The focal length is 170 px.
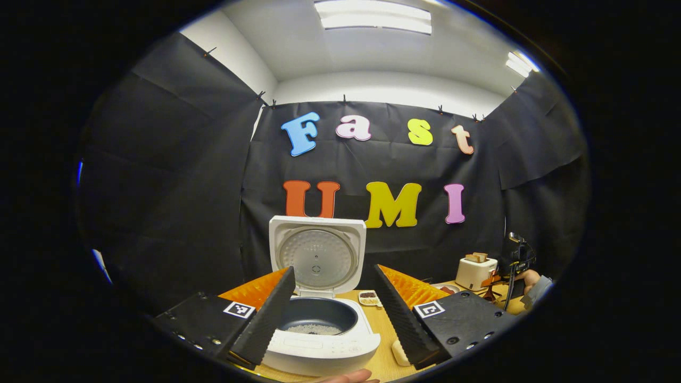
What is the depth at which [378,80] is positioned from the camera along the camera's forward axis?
1.432 meters

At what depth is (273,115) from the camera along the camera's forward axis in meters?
1.053

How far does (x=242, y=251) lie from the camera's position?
2.771ft

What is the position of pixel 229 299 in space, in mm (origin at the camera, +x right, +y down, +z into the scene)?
(-70, 76, 70)

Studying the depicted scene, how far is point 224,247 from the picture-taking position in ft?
2.389

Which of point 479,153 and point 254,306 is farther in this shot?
point 479,153

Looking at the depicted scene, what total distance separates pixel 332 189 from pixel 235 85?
1.027 metres

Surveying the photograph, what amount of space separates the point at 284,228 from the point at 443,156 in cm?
103.5

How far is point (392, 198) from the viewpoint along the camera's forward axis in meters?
0.918

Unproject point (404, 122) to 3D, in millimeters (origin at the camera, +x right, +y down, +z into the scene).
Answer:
(441, -550, 994)

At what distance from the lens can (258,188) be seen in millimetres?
930

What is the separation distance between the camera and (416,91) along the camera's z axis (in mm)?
1222

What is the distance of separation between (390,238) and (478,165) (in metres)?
0.864

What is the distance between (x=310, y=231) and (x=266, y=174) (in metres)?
0.715

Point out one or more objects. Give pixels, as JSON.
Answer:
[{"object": "rice cooker", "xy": [319, 340]}, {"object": "bench", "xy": [385, 361]}]

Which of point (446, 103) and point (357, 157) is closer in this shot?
point (357, 157)

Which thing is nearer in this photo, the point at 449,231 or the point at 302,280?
the point at 302,280

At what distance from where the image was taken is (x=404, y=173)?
36.70 inches
